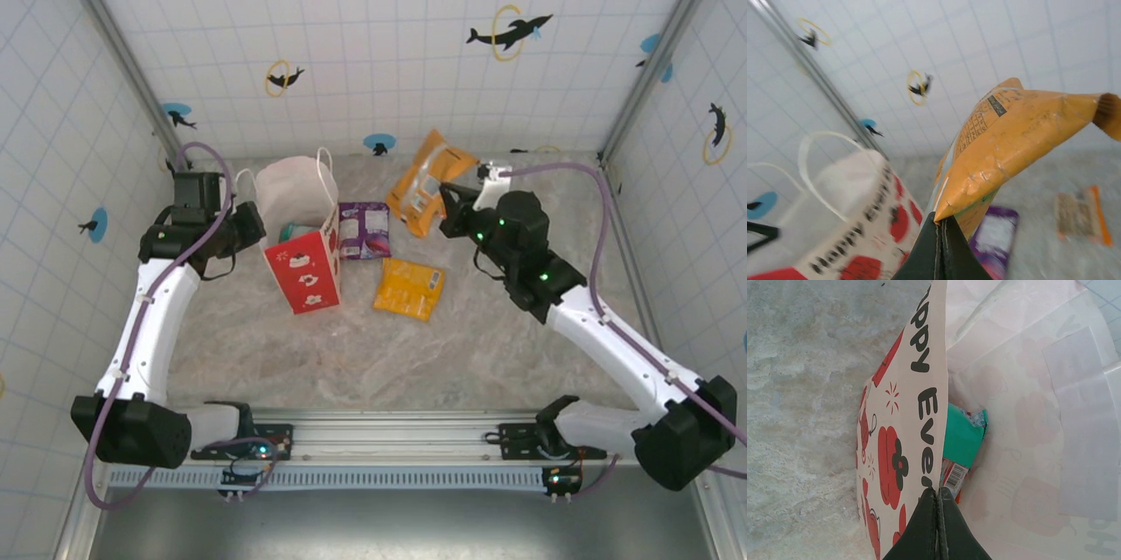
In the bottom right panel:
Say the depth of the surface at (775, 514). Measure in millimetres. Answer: Maybe 273 millimetres.
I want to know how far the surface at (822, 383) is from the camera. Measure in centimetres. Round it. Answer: The camera is 32 centimetres from the surface at (822, 383).
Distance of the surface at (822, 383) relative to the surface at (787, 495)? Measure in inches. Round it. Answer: 6 inches or so.
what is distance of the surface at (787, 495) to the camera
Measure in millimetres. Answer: Roughly 281 millimetres.
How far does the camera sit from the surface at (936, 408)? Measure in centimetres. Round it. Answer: About 10 centimetres.
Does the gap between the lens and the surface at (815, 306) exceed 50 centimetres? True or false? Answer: false
